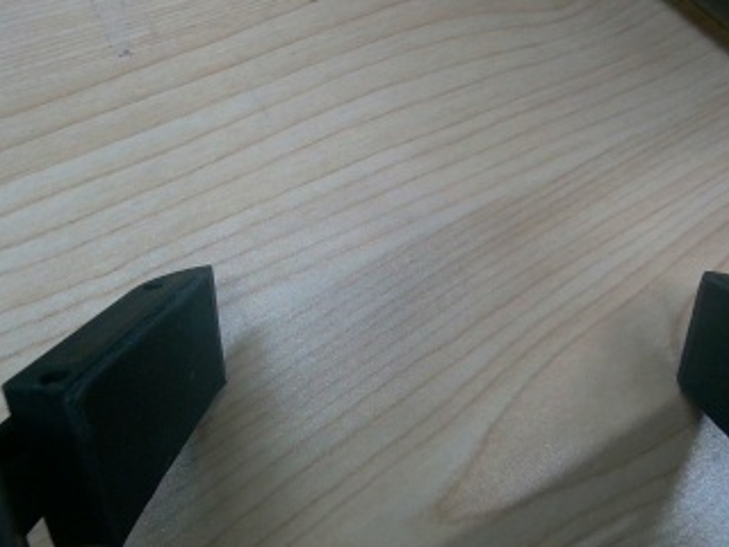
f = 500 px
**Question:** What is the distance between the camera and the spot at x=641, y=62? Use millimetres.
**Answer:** 130 mm

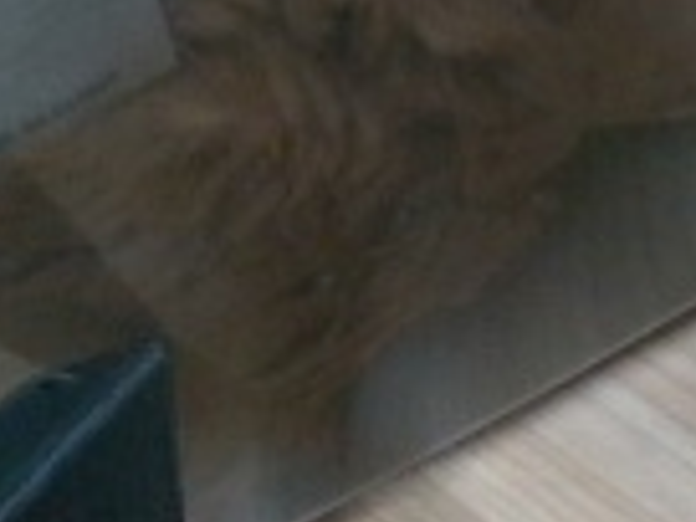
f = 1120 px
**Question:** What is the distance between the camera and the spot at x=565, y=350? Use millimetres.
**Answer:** 139 mm

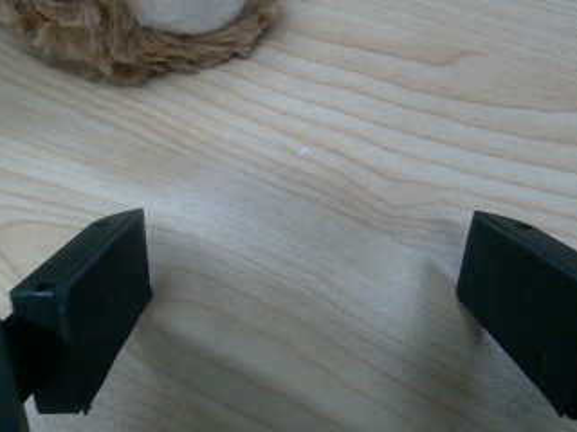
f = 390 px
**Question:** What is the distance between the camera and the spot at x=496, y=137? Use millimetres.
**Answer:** 129 mm

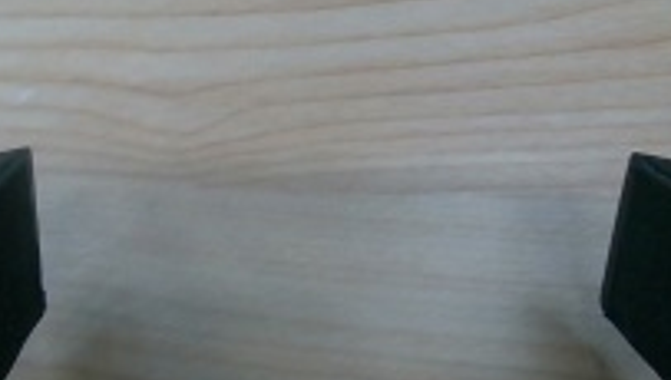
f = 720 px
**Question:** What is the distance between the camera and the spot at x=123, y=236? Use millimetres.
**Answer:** 115 mm

